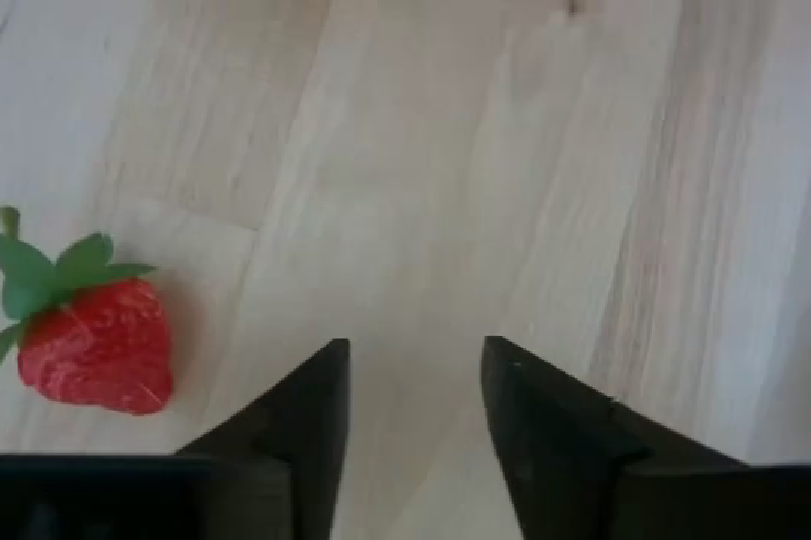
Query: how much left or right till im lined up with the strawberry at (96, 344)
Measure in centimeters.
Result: 6.5 to the left
